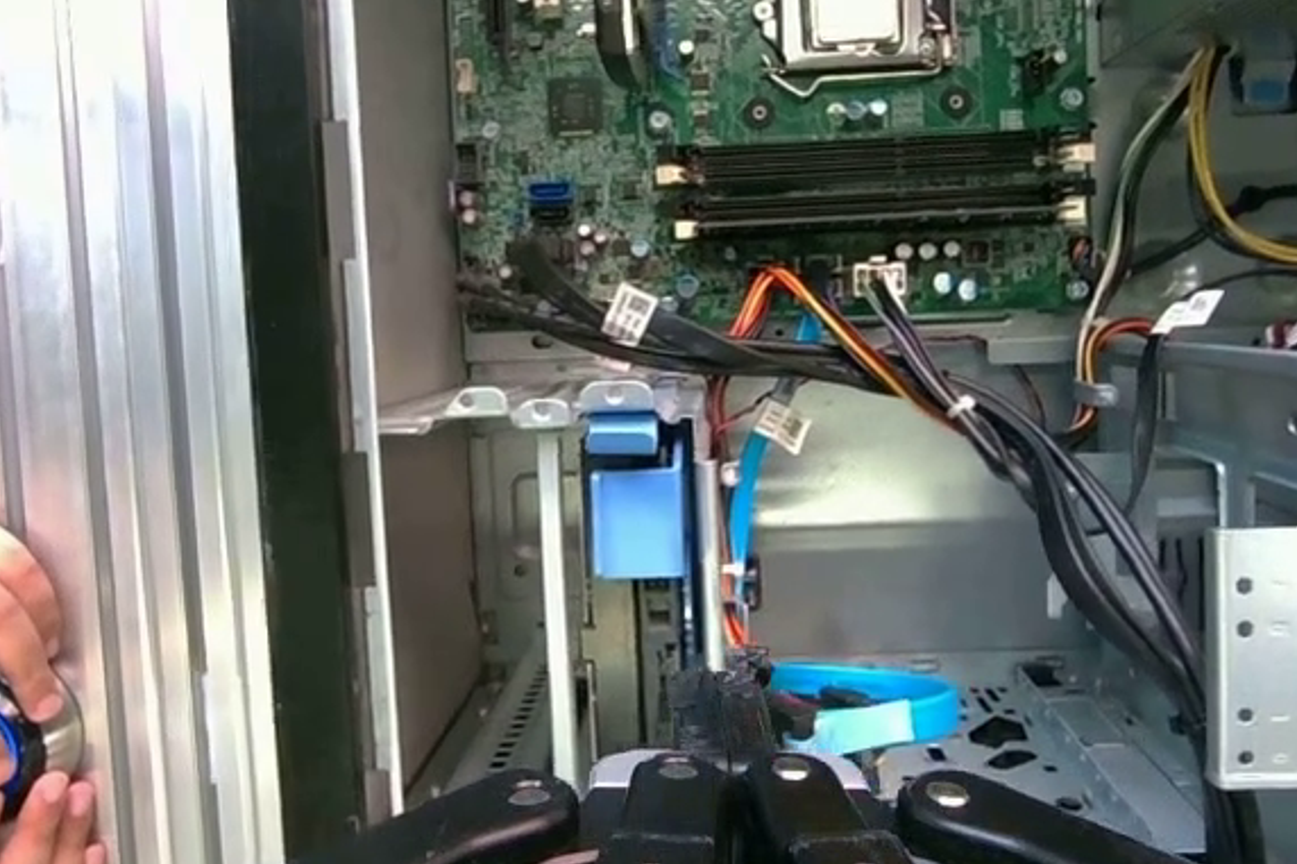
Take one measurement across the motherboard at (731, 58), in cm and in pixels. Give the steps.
Actual size ≈ 24.4 cm
Edges: (451, 65), (1083, 50)
Apparent size = √((1083 − 451)² + (65 − 50)²) = 632 px
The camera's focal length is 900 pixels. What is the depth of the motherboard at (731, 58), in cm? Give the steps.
Distance = focal length × actual size ÷ apparent size = 900 × 24.4 ÷ 632 = 34.7 cm
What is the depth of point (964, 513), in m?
0.368
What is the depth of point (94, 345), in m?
0.388
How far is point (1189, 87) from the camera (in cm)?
32.4
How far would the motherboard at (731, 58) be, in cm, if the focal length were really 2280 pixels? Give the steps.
Distance = focal length × actual size ÷ apparent size = 2280 × 24.4 ÷ 632 = 88.0 cm
